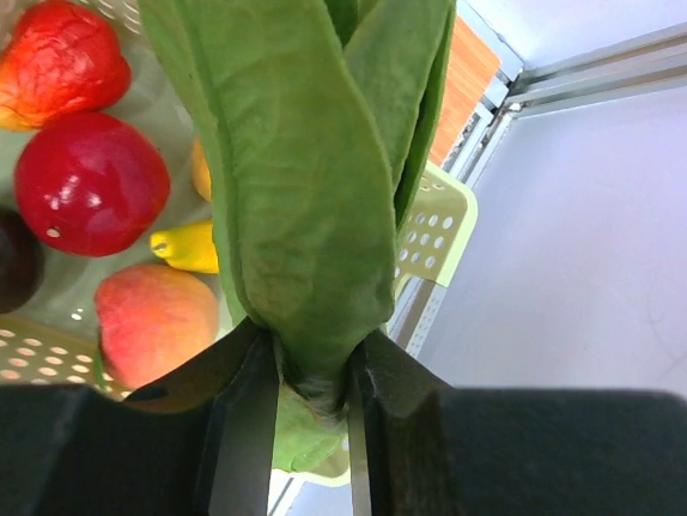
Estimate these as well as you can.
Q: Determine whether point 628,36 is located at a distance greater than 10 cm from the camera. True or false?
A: true
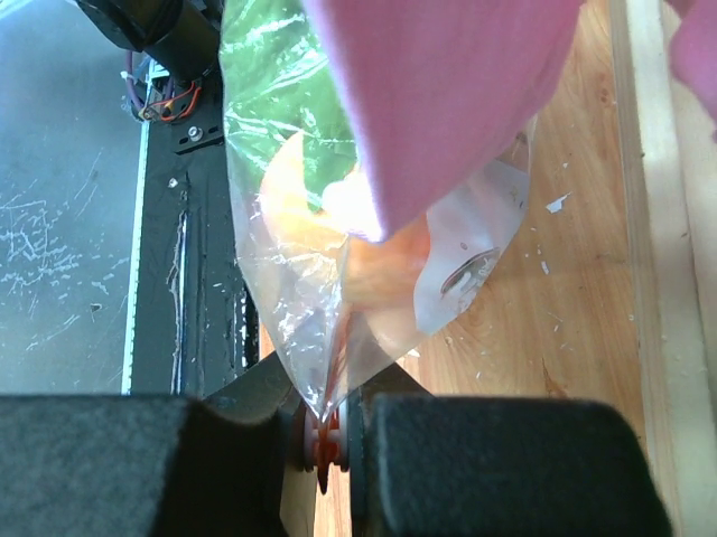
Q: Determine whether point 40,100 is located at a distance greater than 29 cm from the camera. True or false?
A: true
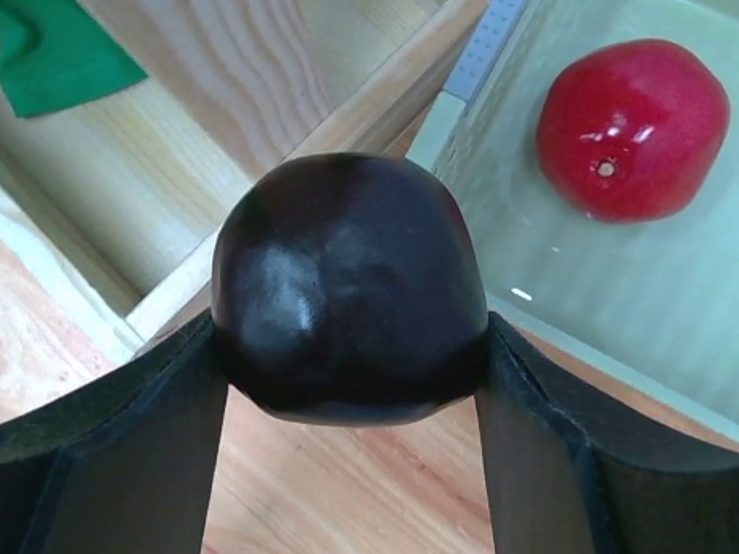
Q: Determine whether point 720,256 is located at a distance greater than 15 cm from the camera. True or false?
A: true
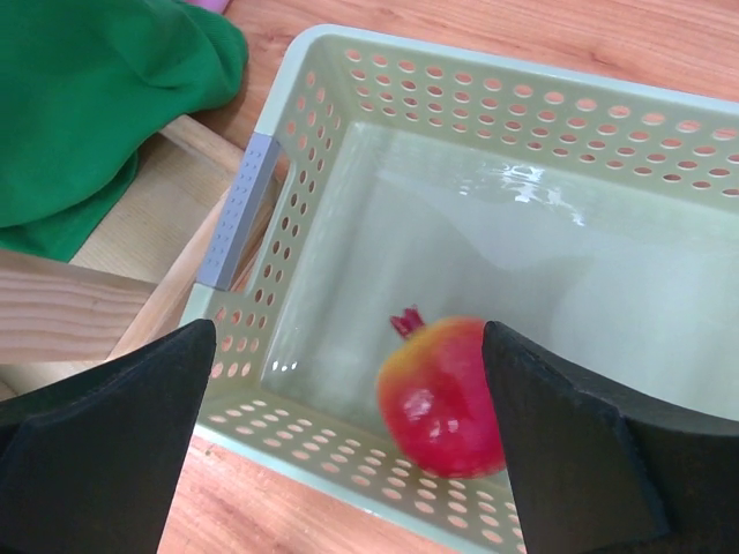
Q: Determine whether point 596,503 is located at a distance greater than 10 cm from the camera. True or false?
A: false
